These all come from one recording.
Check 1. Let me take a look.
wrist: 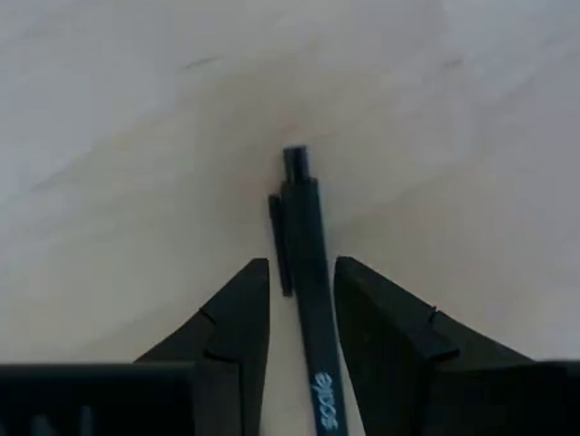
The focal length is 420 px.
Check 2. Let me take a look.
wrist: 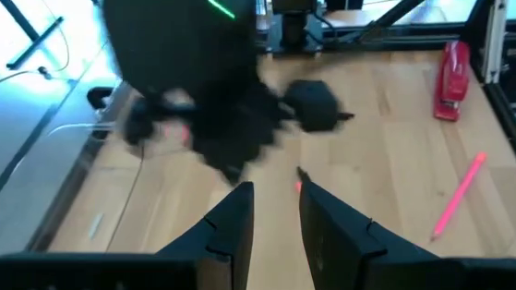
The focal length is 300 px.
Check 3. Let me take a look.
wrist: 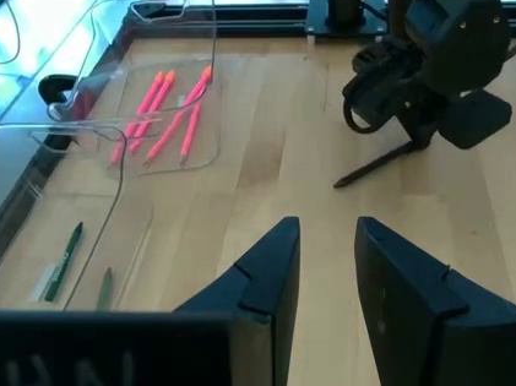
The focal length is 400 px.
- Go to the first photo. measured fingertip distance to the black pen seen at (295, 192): 2 centimetres
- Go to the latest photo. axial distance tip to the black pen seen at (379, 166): 34 centimetres
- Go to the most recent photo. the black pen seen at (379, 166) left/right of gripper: right
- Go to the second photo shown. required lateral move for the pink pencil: right
